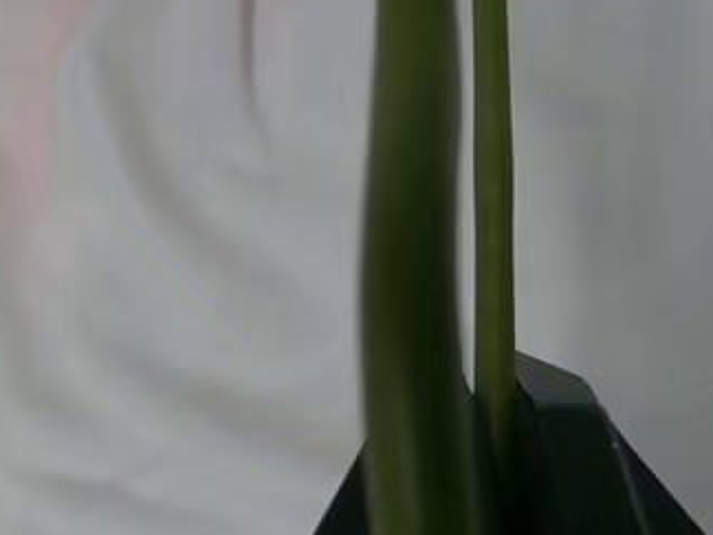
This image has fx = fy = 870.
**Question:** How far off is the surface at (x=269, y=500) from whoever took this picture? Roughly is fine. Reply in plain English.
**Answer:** The surface at (x=269, y=500) sits about 21 centimetres away.

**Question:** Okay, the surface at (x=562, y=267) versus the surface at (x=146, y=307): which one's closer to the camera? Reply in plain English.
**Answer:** The surface at (x=562, y=267), I think.

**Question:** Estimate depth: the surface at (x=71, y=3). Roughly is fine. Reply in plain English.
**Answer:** Its depth is about 30 centimetres.

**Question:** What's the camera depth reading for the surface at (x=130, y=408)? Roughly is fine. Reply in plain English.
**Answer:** The surface at (x=130, y=408) sits about 24 centimetres away.

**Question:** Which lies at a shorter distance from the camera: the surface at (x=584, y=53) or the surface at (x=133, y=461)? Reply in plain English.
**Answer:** The surface at (x=584, y=53), by the look of it.

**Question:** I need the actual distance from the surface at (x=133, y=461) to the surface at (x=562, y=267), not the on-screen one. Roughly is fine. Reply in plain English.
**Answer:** The distance is about 13 centimetres.

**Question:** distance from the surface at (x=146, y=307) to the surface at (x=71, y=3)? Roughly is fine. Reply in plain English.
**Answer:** approx 12 centimetres

